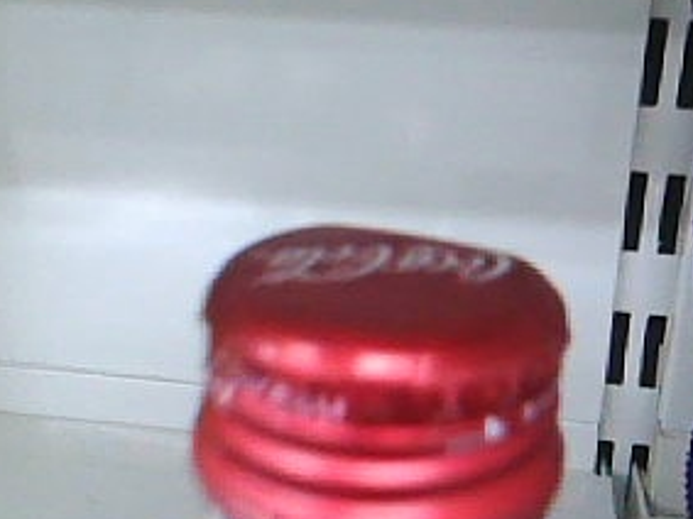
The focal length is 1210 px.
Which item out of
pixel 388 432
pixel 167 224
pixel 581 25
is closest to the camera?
pixel 388 432

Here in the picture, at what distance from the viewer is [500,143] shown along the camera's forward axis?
1.284 feet

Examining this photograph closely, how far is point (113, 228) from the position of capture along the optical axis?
426 mm

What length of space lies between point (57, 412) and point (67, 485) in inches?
1.89

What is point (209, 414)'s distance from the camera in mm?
91

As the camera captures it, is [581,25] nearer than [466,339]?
No

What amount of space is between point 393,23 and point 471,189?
6.1cm

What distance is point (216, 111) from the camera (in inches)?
15.94

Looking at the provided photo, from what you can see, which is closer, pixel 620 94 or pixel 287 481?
pixel 287 481

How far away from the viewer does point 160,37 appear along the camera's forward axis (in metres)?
0.399

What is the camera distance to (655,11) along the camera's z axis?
14.62 inches

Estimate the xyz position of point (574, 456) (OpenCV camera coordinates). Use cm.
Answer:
(8.0, 6.9, 42.3)

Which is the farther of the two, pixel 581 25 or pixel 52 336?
pixel 52 336

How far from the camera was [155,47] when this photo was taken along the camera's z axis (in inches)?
15.77

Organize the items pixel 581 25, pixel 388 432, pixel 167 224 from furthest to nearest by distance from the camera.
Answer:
1. pixel 167 224
2. pixel 581 25
3. pixel 388 432

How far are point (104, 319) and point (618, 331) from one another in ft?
0.597

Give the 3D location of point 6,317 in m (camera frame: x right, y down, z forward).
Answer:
(-0.123, 0.021, 0.443)

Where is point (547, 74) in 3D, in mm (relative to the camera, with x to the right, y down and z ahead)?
(64, -59, 381)

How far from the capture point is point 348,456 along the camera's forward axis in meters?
0.083

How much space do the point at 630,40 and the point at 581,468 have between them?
0.151 m

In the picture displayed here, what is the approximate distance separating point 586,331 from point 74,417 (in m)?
0.191

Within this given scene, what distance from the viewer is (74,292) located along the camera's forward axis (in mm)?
436
